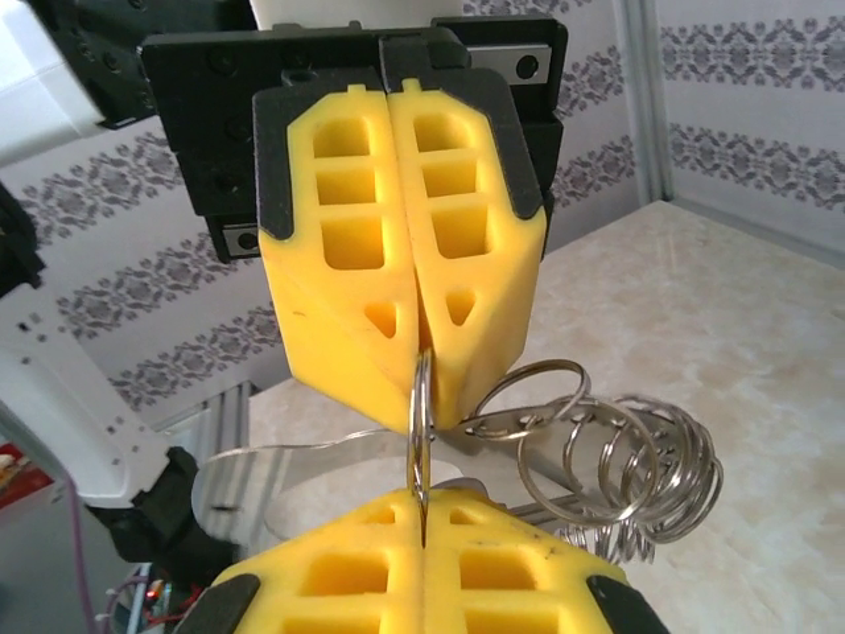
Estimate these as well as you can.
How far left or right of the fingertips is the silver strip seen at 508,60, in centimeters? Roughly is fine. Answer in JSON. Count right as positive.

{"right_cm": 2}

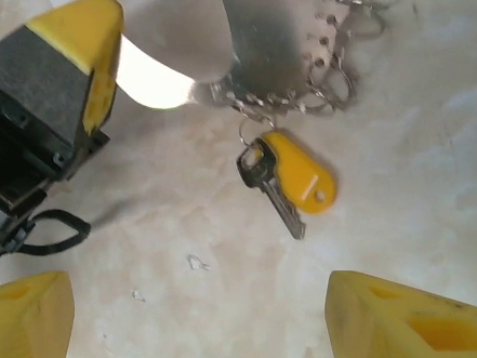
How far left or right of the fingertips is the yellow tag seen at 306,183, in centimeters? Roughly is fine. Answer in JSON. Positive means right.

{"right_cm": 5}

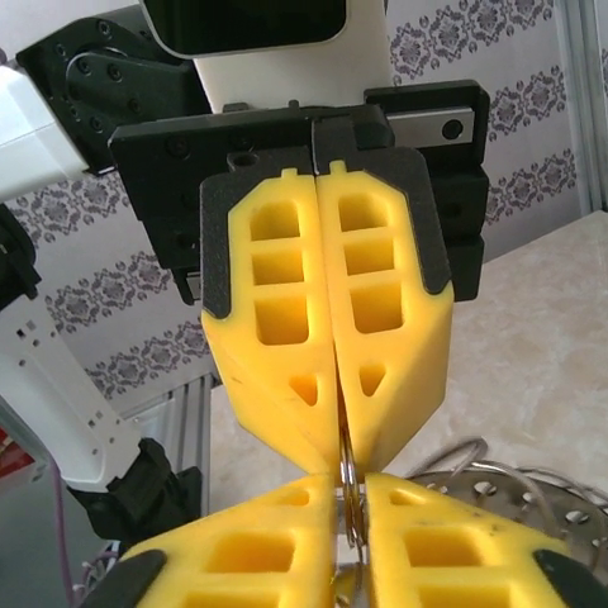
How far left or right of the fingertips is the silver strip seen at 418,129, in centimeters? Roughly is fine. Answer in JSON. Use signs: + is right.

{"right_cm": 2}

